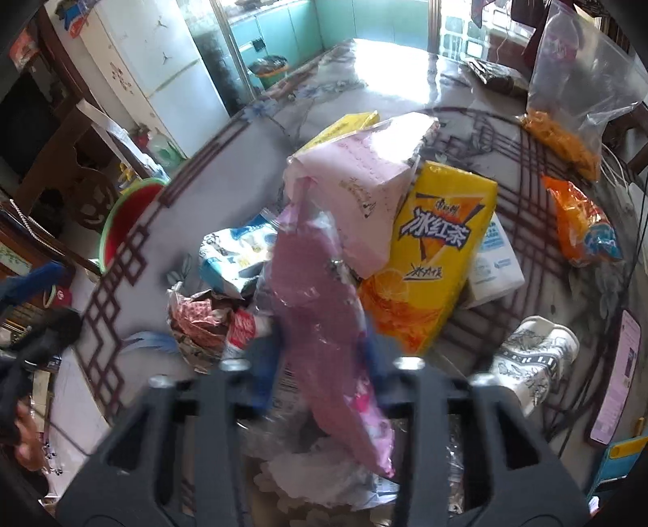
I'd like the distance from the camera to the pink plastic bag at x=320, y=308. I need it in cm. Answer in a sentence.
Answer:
From where the picture was taken, the pink plastic bag at x=320, y=308 is about 9.5 cm away.
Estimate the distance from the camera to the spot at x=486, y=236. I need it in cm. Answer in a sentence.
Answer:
Seen from the camera, the spot at x=486, y=236 lies at a depth of 16.2 cm.
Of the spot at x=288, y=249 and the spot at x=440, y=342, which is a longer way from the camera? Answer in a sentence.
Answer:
Looking at the spot at x=288, y=249 and the spot at x=440, y=342, the one further back is the spot at x=440, y=342.
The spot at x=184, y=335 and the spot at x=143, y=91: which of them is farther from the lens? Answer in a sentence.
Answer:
Given the spot at x=184, y=335 and the spot at x=143, y=91, the farther one from the lens is the spot at x=143, y=91.
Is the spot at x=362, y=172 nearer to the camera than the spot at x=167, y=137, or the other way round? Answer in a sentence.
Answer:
Of the spot at x=167, y=137 and the spot at x=362, y=172, nearest the camera position is the spot at x=362, y=172.
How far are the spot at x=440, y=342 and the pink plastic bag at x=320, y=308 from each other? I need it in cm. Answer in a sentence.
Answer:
Measured point to point, the spot at x=440, y=342 and the pink plastic bag at x=320, y=308 are 12.9 cm apart.
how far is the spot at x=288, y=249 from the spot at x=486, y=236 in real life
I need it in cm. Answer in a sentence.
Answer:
The vector from the spot at x=486, y=236 to the spot at x=288, y=249 has a length of 15.4 cm.
